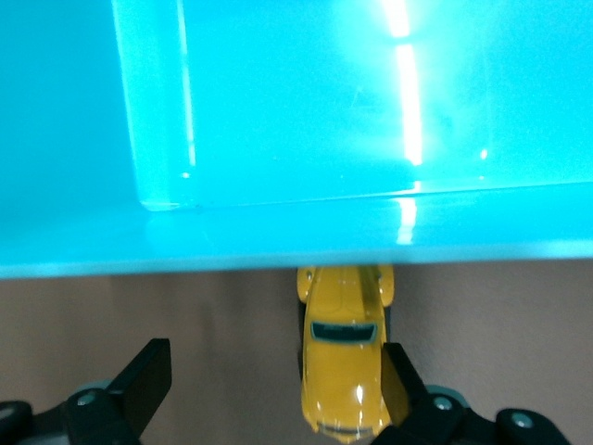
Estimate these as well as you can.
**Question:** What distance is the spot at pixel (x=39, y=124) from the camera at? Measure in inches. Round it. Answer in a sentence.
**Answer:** Looking through the camera, the spot at pixel (x=39, y=124) is about 6 inches away.

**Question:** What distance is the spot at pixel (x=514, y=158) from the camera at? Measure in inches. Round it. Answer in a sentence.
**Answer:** Looking through the camera, the spot at pixel (x=514, y=158) is about 7 inches away.

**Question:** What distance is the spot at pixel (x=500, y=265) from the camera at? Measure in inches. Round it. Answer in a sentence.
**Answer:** Looking through the camera, the spot at pixel (x=500, y=265) is about 7 inches away.

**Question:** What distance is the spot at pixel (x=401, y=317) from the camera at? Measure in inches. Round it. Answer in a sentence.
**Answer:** Looking through the camera, the spot at pixel (x=401, y=317) is about 8 inches away.

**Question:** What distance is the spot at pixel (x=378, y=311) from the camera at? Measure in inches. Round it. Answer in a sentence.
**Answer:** Looking through the camera, the spot at pixel (x=378, y=311) is about 7 inches away.

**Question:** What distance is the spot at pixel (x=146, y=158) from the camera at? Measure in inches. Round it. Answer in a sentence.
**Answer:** Looking through the camera, the spot at pixel (x=146, y=158) is about 8 inches away.

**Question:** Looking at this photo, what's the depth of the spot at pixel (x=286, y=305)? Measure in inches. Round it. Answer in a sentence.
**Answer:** The spot at pixel (x=286, y=305) lies at roughly 8 inches from the camera.

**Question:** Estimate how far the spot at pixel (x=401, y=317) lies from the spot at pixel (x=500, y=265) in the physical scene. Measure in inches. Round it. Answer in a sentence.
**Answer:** Measured point to point, the spot at pixel (x=500, y=265) and the spot at pixel (x=401, y=317) are 2 inches apart.

